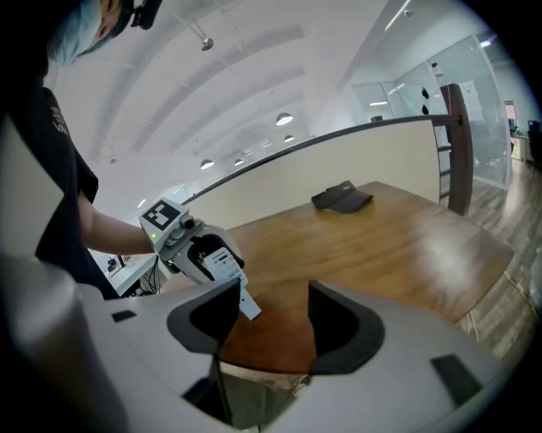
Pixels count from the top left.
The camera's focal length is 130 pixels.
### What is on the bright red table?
The table is brown wood rather than bright red, and a dark, flat item lies on it.

### How far from the point at pixel column 221, row 265 is point column 211, row 115? No need to be exact.
Approximately 482 cm.

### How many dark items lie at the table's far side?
One.

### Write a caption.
A wrist-level view of a wooden table in an office, with a person in a dark shirt at the left using a white gripper device.

### From where this photo was taken, how far away is the point at pixel column 221, row 265? No need to be exact.
Around 17 cm.

